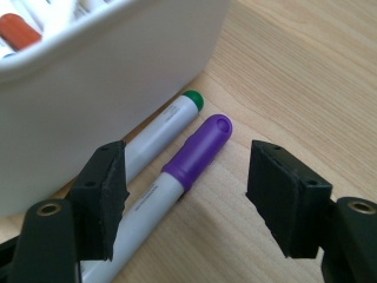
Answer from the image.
I'd like the distance from the camera to the green-capped marker at (176, 118).
13.6 centimeters

Can you tell me whether the bin wall at (63, 111) or the purple-capped marker at (194, 155) is closer to the camera?
the bin wall

What distance is the spot at pixel (124, 268) from the camera at?
11.4 centimeters

